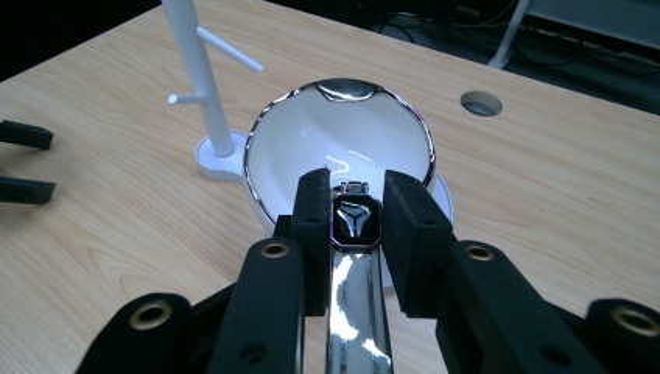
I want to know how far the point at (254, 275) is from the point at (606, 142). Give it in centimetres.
44.3 cm

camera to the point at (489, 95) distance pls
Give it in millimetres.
421 mm

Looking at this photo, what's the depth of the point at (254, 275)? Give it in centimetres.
6.4 cm

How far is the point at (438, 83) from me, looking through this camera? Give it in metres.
0.434 m

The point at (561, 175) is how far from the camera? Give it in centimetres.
33.8 cm

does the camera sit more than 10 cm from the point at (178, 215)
yep

